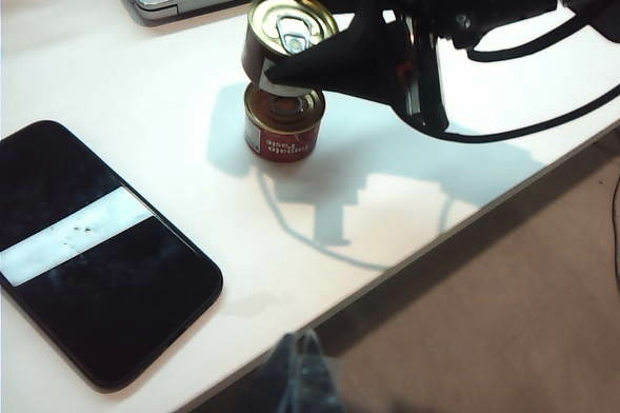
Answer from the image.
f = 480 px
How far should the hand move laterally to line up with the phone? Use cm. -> 12.1cm to the left
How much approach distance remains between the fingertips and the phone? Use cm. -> 13.1cm
